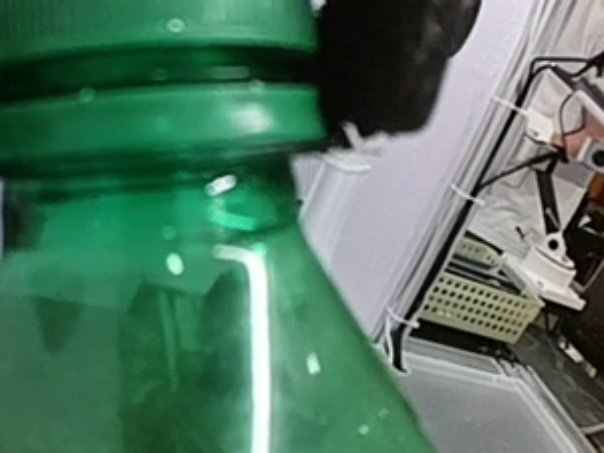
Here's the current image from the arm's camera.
Looking at this photo, is pixel <468, 425> farther from the camera than pixel <588, 381>? (Y/N)
N
Looking at this photo, is pixel <524, 377> farther from the camera than pixel <484, 13>? (Y/N)
Y
Looking at this photo, is pixel <594, 411> farther from the camera than pixel <33, 141>? (Y/N)
Y
How far into the scene is pixel <419, 246>, counting from the camera? Use metres. Round it. Reply in plain English.
The distance from the camera to pixel <419, 246> is 0.79 m.
how far between pixel <468, 425> and pixel <594, 411>
Use metres. Round it. Reply in plain English.
The distance separating pixel <468, 425> and pixel <594, 411> is roughly 1.22 m.
